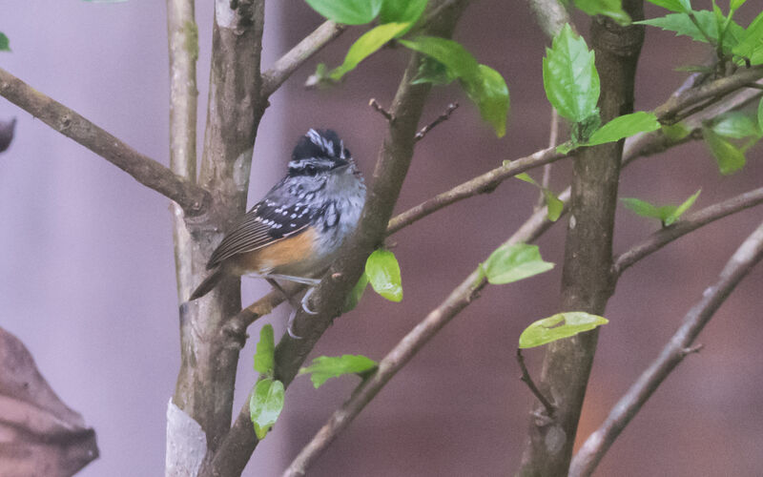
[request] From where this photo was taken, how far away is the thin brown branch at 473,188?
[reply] 34.6 cm.
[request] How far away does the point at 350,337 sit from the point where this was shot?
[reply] 55.9 cm.
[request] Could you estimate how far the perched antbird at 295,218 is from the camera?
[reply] 43.4 cm.
